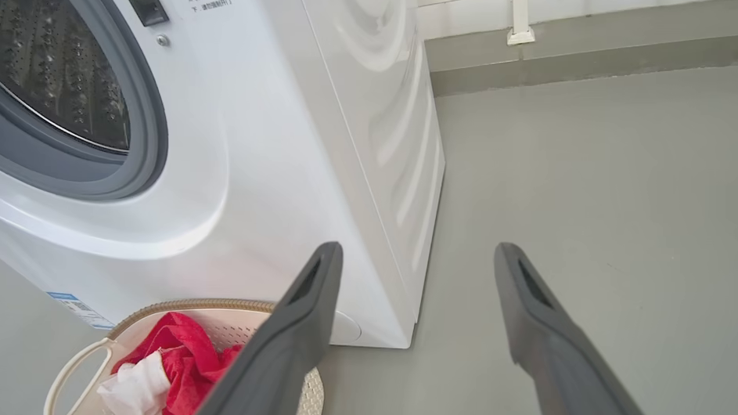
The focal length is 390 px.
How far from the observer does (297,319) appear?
0.269ft

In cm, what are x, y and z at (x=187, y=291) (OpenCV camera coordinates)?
(-24.7, 11.5, 54.0)

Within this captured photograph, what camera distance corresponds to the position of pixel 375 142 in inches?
16.86

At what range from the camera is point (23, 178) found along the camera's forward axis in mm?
482

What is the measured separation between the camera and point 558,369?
0.07m

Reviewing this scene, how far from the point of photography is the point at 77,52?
705mm

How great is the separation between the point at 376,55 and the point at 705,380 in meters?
0.55

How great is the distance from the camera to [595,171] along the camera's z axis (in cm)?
72.0

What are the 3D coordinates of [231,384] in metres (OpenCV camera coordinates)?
(-0.024, 0.031, 0.069)

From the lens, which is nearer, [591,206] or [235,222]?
[235,222]

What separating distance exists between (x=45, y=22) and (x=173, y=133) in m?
0.51

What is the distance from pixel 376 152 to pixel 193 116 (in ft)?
0.59

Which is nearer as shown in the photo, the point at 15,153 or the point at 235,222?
the point at 235,222

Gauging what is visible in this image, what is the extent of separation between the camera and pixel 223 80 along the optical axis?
298 mm

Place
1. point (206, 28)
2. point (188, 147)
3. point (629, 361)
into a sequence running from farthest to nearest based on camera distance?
point (629, 361) > point (188, 147) > point (206, 28)

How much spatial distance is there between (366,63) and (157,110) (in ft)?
0.67

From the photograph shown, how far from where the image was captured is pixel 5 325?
2.890ft

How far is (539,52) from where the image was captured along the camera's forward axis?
3.322 feet

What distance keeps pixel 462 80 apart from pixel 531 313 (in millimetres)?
1094

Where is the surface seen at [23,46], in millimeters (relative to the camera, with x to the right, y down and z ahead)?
(-531, -248, 626)

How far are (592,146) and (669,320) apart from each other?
0.42m

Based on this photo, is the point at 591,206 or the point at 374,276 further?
the point at 591,206

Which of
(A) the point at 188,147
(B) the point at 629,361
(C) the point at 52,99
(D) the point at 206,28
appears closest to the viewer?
(D) the point at 206,28
